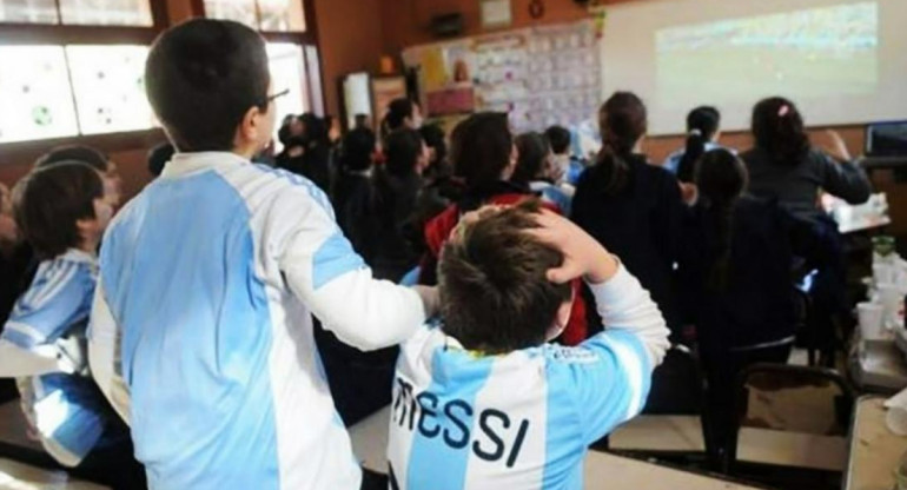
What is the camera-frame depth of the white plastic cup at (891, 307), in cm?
187.5
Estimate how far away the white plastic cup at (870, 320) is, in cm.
184.3
